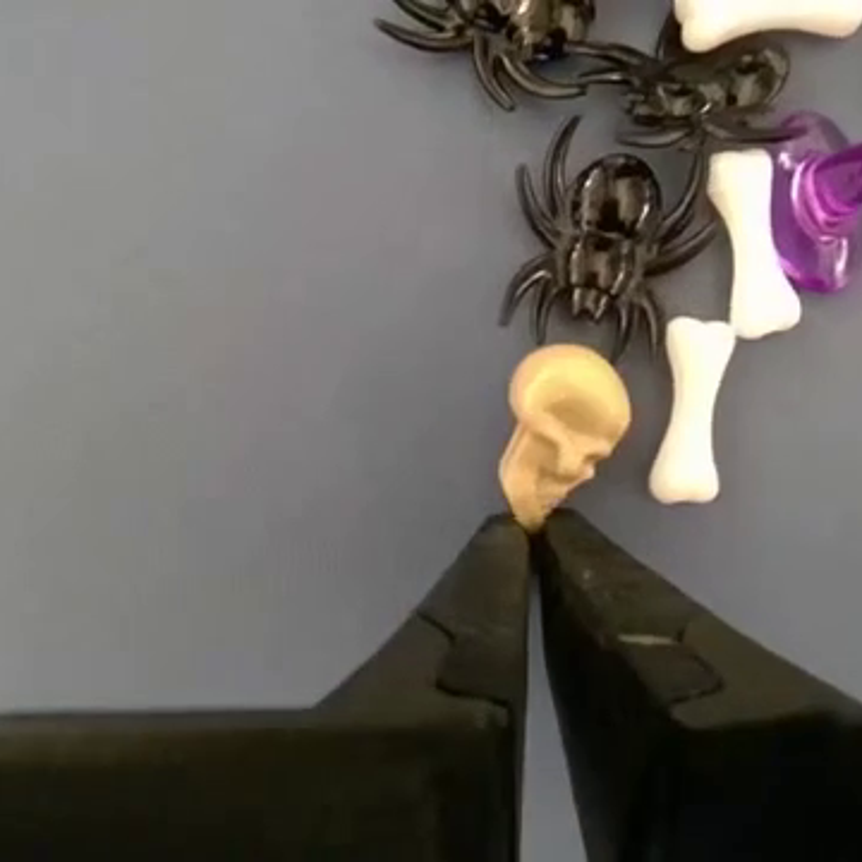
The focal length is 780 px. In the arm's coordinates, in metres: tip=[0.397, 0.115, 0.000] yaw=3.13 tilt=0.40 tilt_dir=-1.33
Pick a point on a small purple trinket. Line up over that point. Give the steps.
Small purple trinket: pixel (834, 171)
Spot straight below the gripper: (528, 567)
Offset right in the image ≈ 0.039 m
Offset up in the image ≈ 0.052 m
Image right, in the arm's axes = (cos(yaw), sin(yaw)) = (cos(3.13), sin(3.13)) = (-1.000, 0.012)
Image up, in the arm's axes = (-sin(yaw), cos(yaw)) = (-0.012, -1.000)
Move = offset right · image right + offset up · image up = 0.039 · (-1.000, 0.012) + 0.052 · (-0.012, -1.000) = (-0.040, -0.052) m
Target = tip + move = (0.397, 0.115) + (-0.040, -0.052) = (0.357, 0.063) m
Distance to move = √((-0.040)² + (-0.052)²) = 0.066 m
Lined up before the move (within 0.02 m)? 0.066 ≥ 0.02, so no
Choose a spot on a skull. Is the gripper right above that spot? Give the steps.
Skull: pixel (568, 398)
Spot straight below the gripper: (528, 567)
Offset right in the image ≈ 0.005 m
Offset up in the image ≈ 0.022 m
Image right, in the arm's axes = (cos(yaw), sin(yaw)) = (cos(3.13), sin(3.13)) = (-1.000, 0.012)
Image up, in the arm's axes = (-sin(yaw), cos(yaw)) = (-0.012, -1.000)
Move = offset right · image right + offset up · image up = 0.005 · (-1.000, 0.012) + 0.022 · (-0.012, -1.000) = (-0.005, -0.022) m
Target = tip + move = (0.397, 0.115) + (-0.005, -0.022) = (0.392, 0.093) m
Distance to move = √((-0.005)² + (-0.022)²) = 0.023 m
Lined up (within 0.02 m)? 0.023 ≥ 0.02, so no
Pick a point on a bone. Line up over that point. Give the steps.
Bone: pixel (702, 338)
Spot straight below the gripper: (528, 567)
Offset right in the image ≈ 0.023 m
Offset up in the image ≈ 0.031 m
Image right, in the arm's axes = (cos(yaw), sin(yaw)) = (cos(3.13), sin(3.13)) = (-1.000, 0.012)
Image up, in the arm's axes = (-sin(yaw), cos(yaw)) = (-0.012, -1.000)
Move = offset right · image right + offset up · image up = 0.023 · (-1.000, 0.012) + 0.031 · (-0.012, -1.000) = (-0.023, -0.031) m
Target = tip + move = (0.397, 0.115) + (-0.023, -0.031) = (0.374, 0.084) m
Distance to move = √((-0.023)² + (-0.031)²) = 0.039 m
Lined up before the move (within 0.02 m)? 0.039 ≥ 0.02, so no
